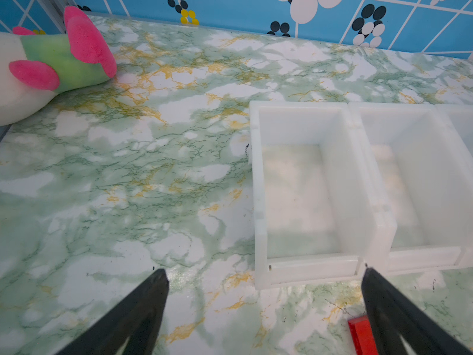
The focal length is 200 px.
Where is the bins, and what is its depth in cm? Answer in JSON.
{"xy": [259, 183], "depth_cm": 18.9}
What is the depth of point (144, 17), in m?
0.42
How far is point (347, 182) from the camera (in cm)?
23.0
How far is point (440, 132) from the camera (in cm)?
24.2
